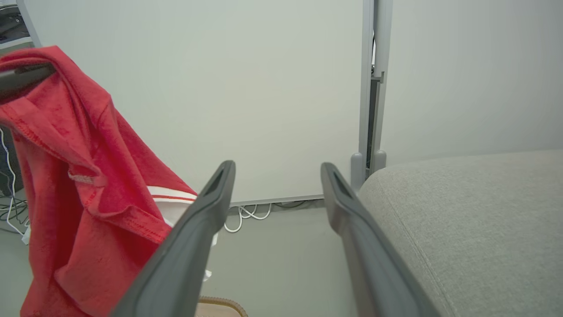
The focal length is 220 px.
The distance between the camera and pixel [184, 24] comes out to 59.5 cm.
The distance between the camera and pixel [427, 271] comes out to 25.0 cm.
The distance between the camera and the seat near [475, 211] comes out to 28.6 cm.
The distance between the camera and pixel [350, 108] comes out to 68.9 cm.
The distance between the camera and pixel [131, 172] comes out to 17.6 cm.
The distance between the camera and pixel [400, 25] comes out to 58.2 cm.
